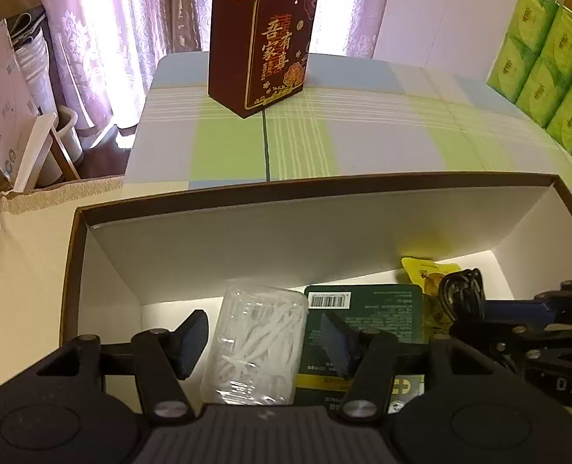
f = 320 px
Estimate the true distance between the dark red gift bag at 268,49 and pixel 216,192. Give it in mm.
about 225 millimetres
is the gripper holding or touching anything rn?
It doesn't look like it's holding anything, though the fingertips are close to the white item and the green package.
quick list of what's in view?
white bottle-like item, dark green package, yellow packet, black coiled cord, dark red box or bag, green packs, patterned curtain, black gripper
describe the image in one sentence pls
A black gripper is over an open drawer or box with a white bottle-like item, a dark green package and a yellow packet in it, next to a striped surface with a dark red box or bag on top.
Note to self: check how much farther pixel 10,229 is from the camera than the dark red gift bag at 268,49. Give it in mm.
about 241 millimetres
